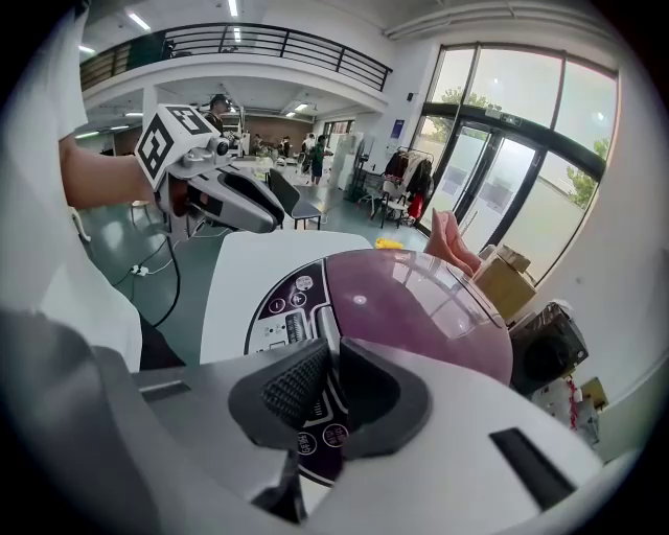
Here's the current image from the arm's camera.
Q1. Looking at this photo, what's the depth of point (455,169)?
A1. ~231 cm

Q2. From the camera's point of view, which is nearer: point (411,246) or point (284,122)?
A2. Point (411,246)

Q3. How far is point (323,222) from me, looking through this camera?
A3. ~258 cm

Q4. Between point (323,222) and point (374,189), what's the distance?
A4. ~186 cm

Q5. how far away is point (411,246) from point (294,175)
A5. ~412 cm

